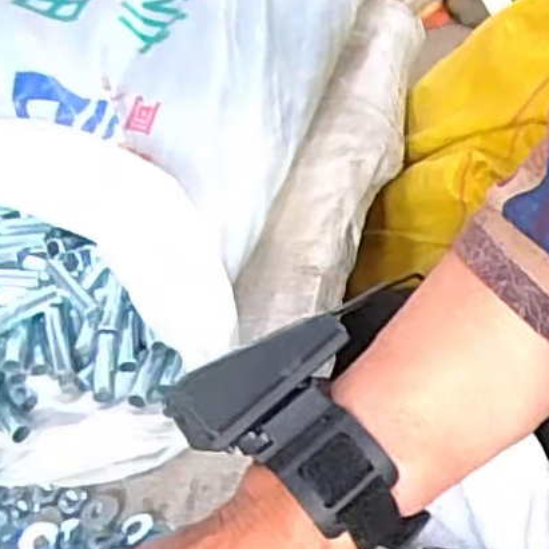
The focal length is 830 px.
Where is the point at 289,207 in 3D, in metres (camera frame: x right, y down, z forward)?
(0.012, -0.049, 0.599)

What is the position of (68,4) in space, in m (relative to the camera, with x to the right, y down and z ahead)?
(-0.144, -0.195, 0.620)

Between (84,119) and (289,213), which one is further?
(289,213)

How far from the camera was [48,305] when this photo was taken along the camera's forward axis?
0.516 m

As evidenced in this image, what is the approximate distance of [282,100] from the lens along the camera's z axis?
23.59 inches

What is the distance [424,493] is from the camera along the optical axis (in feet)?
1.040

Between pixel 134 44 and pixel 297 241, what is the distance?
0.180 m

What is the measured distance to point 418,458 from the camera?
1.018 ft

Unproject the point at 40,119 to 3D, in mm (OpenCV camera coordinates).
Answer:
(-137, -95, 529)

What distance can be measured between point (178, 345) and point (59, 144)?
0.480 ft

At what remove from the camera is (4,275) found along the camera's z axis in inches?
20.29

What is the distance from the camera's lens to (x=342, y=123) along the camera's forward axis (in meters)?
0.656

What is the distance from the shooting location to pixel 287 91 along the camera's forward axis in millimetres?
604

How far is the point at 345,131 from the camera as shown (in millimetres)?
648

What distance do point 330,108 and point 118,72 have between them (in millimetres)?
176

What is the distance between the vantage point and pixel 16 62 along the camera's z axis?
1.939 ft

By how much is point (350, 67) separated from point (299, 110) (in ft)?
0.448

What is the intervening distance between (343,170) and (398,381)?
31.0cm

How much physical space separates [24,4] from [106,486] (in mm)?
357
